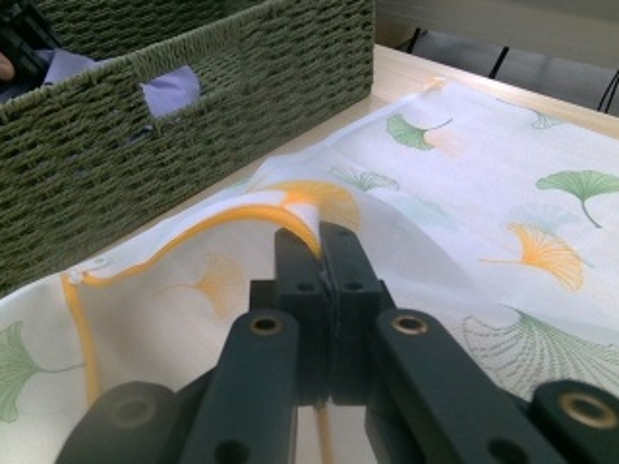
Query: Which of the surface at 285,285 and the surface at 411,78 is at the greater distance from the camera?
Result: surface at 411,78
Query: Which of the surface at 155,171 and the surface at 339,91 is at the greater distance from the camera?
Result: surface at 339,91
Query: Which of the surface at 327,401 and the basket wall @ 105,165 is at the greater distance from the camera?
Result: basket wall @ 105,165
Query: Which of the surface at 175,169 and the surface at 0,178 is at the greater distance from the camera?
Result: surface at 175,169
